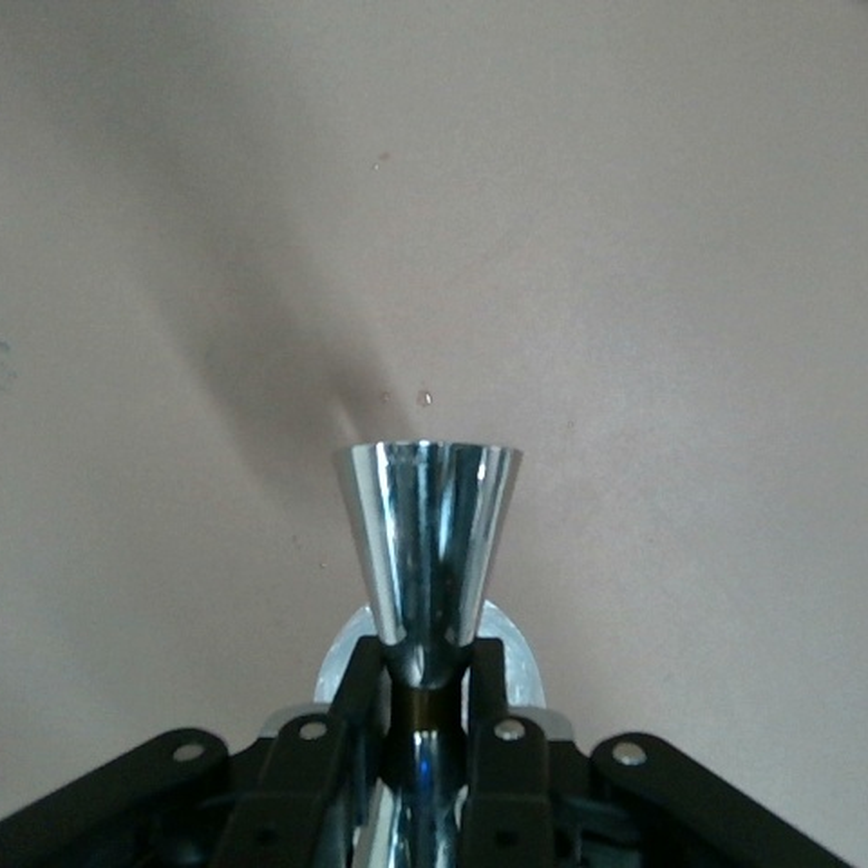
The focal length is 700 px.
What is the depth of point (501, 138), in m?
0.30
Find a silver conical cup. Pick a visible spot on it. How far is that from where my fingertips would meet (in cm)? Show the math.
Where the fingertips would meet: pixel (428, 706), depth ≈ 16.4 cm
Silver conical cup: pixel (424, 501), depth ≈ 13.1 cm
Ahead = object depth - fingertip depth = 13.1 - 16.4 = -3.3 cm
Right of the fingertips ≈ 0.1 cm
Down from the fingertips ≈ -5.1 cm
Total distance = √(ahead² + right² + down²) = √((-3.3)² + 0.1² + (-5.1)²) = 6.1 cm
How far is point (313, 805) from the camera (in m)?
0.09
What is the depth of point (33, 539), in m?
0.35
